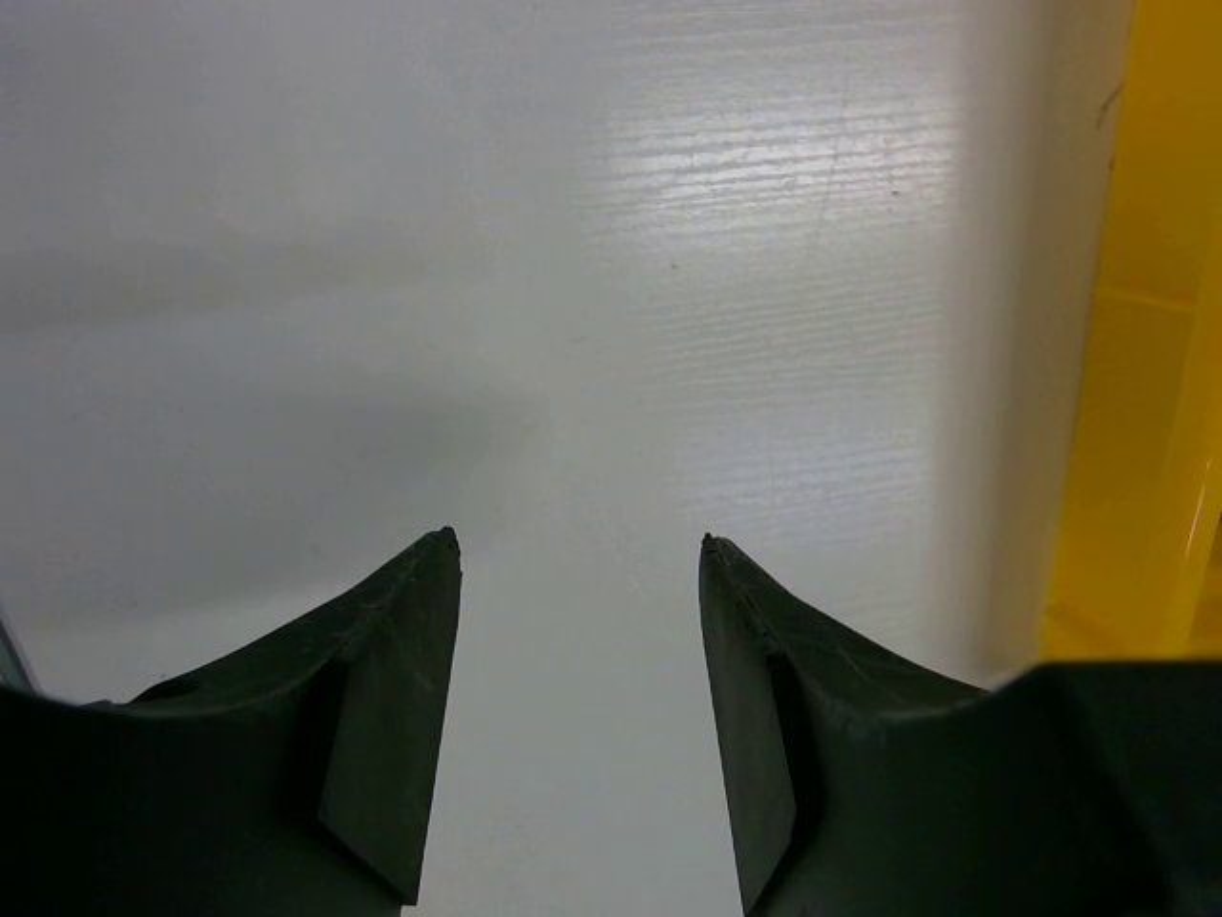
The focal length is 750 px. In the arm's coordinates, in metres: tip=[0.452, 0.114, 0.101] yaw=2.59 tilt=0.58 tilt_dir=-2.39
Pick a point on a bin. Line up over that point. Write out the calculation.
Bin: pixel (1146, 383)
Spot straight below the gripper: (546, 432)
Offset right in the picture ≈ 0.180 m
Offset up in the picture ≈ 0.015 m
Picture right, in the arm's axes = (cos(yaw), sin(yaw)) = (cos(2.59), sin(2.59)) = (-0.852, 0.524)
Picture up, in the arm's axes = (-sin(yaw), cos(yaw)) = (-0.524, -0.852)
Move = offset right · picture right + offset up · picture up = 0.180 · (-0.852, 0.524) + 0.015 · (-0.524, -0.852) = (-0.161, 0.082) m
New position = tip + move = (0.452, 0.114) + (-0.161, 0.082) = (0.291, 0.196) m
Distance to move = √((-0.161)² + 0.082²) = 0.181 m
Lined up before the move (within 0.02 m)? 0.181 ≥ 0.02, so no
